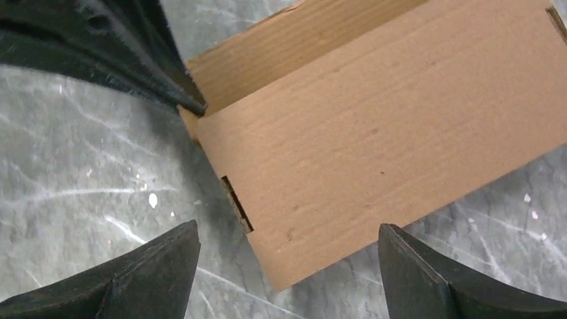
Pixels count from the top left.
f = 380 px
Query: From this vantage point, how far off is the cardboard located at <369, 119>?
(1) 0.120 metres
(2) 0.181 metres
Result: (2) 0.181 metres
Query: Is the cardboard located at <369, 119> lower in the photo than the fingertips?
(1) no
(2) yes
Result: (1) no
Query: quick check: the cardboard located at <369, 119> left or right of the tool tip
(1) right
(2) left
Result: (1) right
